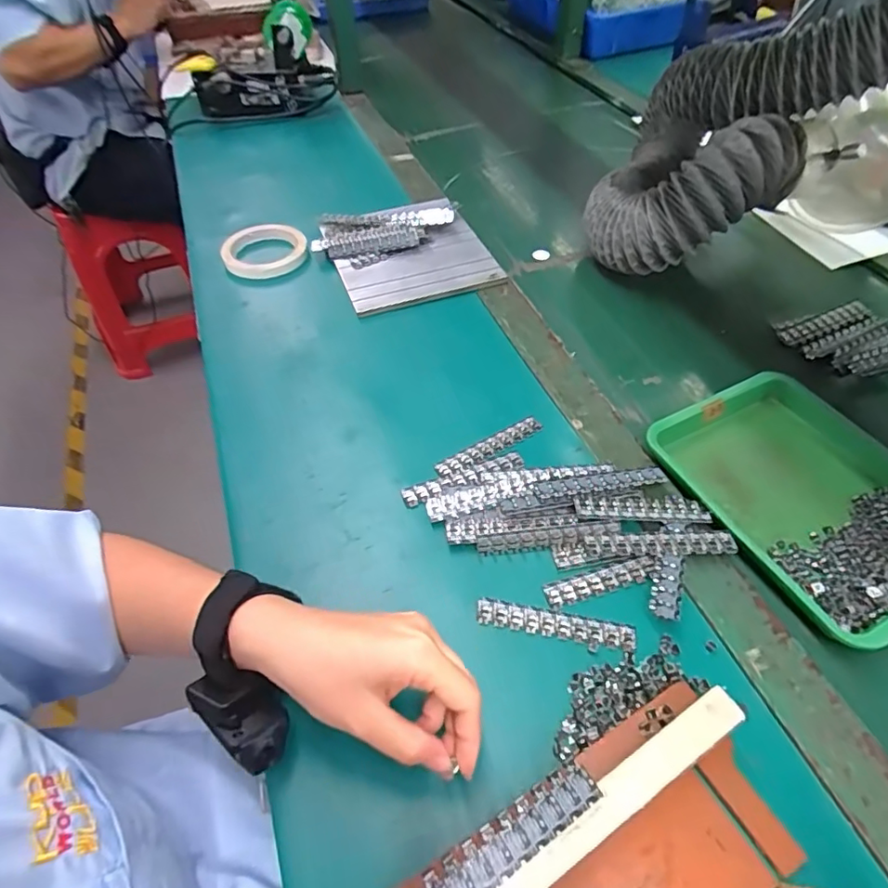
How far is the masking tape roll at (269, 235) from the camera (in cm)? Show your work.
Opposite edges: (221, 259), (307, 244)
True span ≈ 10.8 cm
Apparent span = √((307 − 221)² + (259 − 244)²) = 87 px
Focal length ≈ 540 px
Distance from the camera = focal length × true span / apparent span = 540 × 10.8 / 87 = 67.0 cm
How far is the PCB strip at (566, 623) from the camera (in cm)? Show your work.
Opposite edges: (476, 612), (636, 642)
True span ≈ 11.3 cm
Apparent span = √((636 − 476)² + (642 − 612)²) = 163 px
Distance from the camera = focal length × true span / apparent span = 540 × 11.3 / 163 = 37.4 cm
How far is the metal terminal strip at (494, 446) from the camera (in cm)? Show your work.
Opposite edges: (436, 473), (539, 422)
True span ≈ 10.1 cm
Apparent span = √((539 − 436)² + (473 − 422)²) = 115 px
Distance from the camera = focal length × true span / apparent span = 540 × 10.1 / 115 = 47.4 cm
